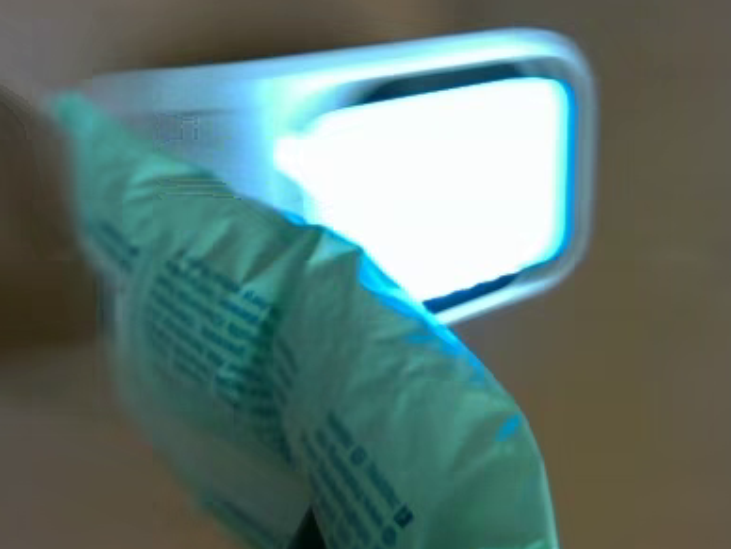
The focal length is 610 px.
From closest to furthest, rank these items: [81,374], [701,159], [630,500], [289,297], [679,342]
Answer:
[289,297]
[81,374]
[701,159]
[679,342]
[630,500]

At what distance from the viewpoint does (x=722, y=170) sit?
0.24 metres

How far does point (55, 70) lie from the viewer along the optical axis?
0.17m

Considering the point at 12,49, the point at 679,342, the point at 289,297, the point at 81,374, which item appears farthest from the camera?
the point at 679,342

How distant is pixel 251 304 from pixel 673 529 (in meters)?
0.30

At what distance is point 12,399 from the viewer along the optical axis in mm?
176

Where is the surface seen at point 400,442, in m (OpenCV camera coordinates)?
(0.004, 0.019, 0.069)

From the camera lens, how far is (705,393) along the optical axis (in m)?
0.27

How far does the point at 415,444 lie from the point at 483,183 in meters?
0.13

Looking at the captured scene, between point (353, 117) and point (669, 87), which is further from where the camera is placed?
point (669, 87)

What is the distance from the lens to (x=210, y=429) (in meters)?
0.10

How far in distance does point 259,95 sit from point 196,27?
5.2 cm

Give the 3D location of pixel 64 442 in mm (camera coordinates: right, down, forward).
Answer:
(-92, 52, 189)

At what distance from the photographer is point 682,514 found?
29.6 centimetres

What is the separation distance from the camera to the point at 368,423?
71 mm

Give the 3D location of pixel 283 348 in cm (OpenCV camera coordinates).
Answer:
(-1.1, 1.0, 8.4)

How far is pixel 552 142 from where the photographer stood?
0.19 meters

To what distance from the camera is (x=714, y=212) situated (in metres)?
0.24

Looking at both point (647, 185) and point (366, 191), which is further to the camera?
point (647, 185)

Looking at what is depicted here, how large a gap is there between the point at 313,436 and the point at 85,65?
14.3 centimetres

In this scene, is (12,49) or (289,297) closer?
(289,297)

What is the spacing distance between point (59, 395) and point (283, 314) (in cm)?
13.1

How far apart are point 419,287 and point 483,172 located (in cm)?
4.0
